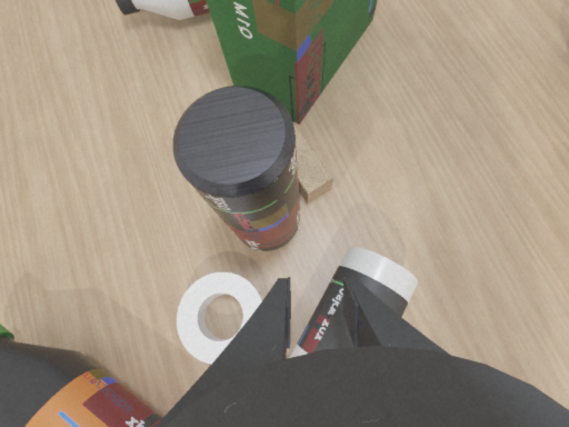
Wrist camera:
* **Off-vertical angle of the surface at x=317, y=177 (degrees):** 90
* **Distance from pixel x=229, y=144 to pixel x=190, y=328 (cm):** 15
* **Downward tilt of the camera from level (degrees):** 73
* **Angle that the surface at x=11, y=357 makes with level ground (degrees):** 49
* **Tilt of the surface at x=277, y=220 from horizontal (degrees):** 90
